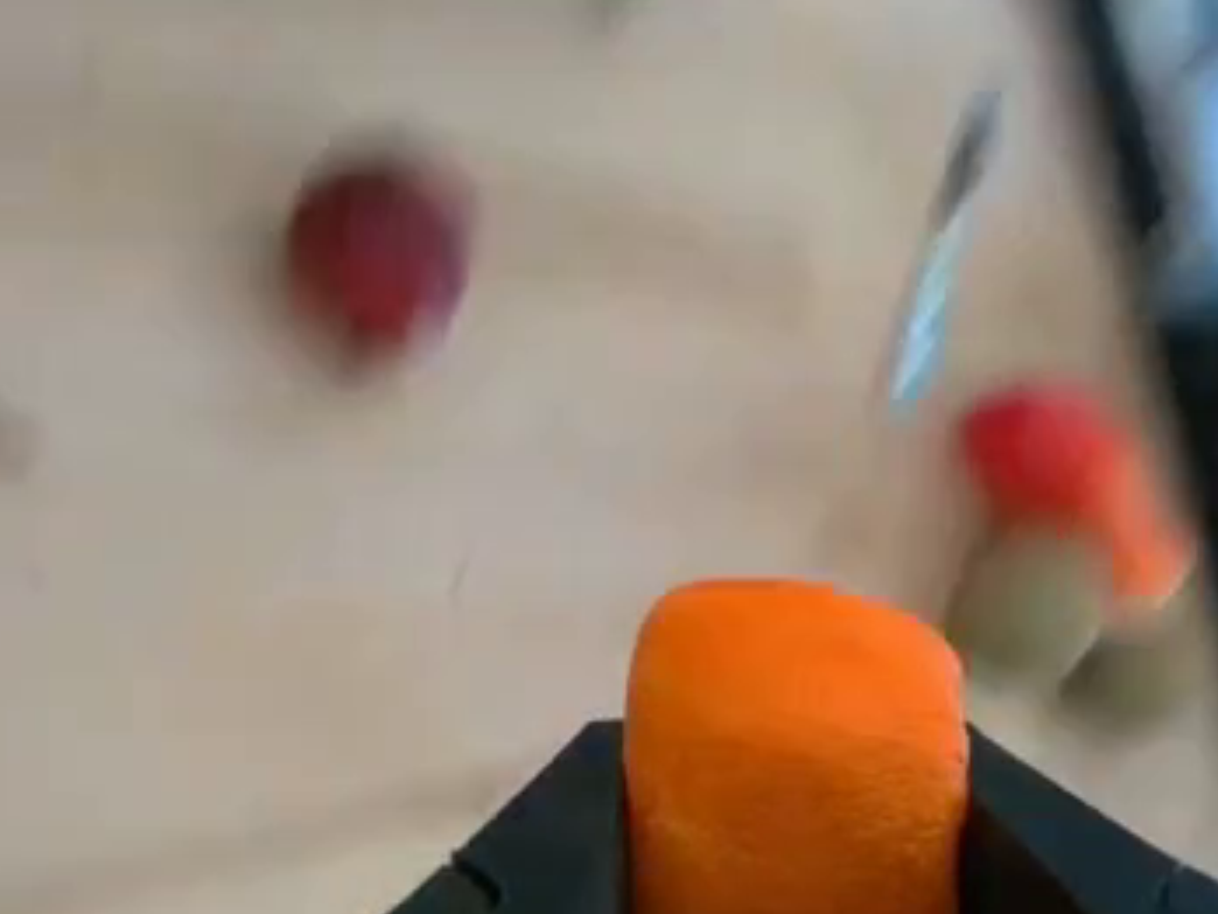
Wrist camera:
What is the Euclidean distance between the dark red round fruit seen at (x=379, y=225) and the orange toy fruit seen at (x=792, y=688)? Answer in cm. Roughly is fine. about 23 cm
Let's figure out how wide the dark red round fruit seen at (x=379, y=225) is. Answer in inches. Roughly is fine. about 2 in
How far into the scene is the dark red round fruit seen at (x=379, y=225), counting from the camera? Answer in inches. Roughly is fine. about 11 in
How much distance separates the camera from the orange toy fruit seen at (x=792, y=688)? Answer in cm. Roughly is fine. about 9 cm
